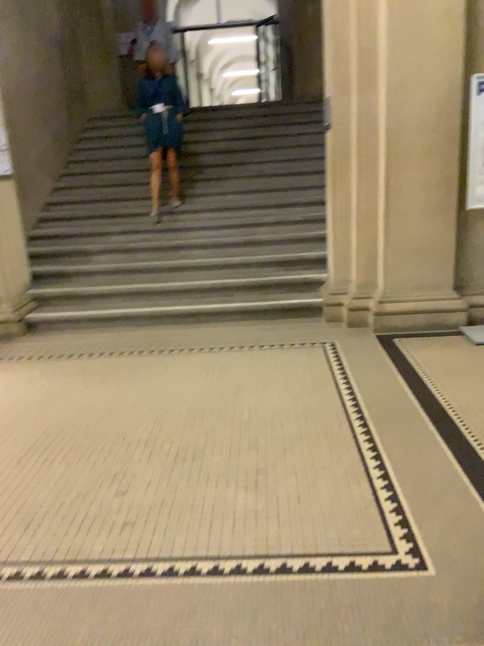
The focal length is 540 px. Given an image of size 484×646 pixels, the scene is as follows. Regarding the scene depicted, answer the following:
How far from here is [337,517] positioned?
2.12 m

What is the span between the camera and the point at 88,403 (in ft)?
11.0

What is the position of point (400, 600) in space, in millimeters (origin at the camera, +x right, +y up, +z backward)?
(509, -905, -1718)

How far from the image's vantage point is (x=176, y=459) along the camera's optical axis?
262 centimetres

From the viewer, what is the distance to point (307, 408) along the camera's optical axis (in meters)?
3.06

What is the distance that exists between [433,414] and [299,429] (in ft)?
2.40

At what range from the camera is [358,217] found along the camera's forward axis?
171 inches

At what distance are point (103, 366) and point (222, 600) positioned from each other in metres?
2.55

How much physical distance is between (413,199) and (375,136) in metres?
0.56

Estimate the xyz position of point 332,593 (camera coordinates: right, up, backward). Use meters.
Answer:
(0.30, -0.90, -1.76)

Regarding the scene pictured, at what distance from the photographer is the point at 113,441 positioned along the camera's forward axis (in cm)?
283

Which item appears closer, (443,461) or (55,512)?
(55,512)

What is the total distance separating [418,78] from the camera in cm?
384

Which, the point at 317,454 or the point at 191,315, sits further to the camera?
the point at 191,315

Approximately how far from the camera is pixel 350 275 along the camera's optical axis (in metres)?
4.47

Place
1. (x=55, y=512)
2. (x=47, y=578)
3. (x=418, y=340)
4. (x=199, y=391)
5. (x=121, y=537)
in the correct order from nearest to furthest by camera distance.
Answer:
(x=47, y=578) < (x=121, y=537) < (x=55, y=512) < (x=199, y=391) < (x=418, y=340)

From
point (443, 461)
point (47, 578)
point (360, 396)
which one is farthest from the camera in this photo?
point (360, 396)

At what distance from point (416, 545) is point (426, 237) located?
2.75 meters

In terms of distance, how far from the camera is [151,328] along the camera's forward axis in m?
4.73

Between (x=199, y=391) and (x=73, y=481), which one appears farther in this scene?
(x=199, y=391)

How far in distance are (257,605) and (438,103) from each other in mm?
3537

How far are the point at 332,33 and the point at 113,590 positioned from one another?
394 cm

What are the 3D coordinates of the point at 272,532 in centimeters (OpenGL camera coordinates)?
(12, -83, -206)
